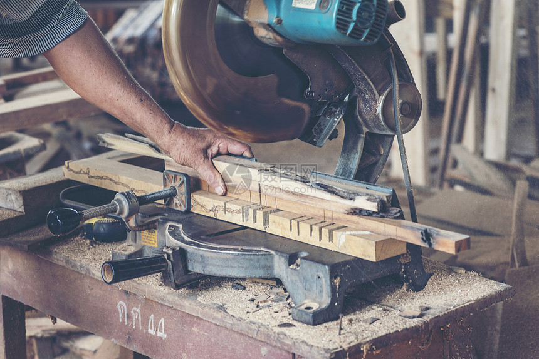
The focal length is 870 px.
the point at <175, 9> depth ... 1.26 m
distance between the black cable at <400, 137> and the wooden plank at <266, 214> ... 0.24 m
estimated depth of the wooden plank at <266, 214> ... 1.37 m
depth of the black cable at <400, 137> ... 1.34 m
the cut wood piece at <271, 181> range from camera ... 1.39 m
the point at <210, 72> distance from lens ... 1.30 m
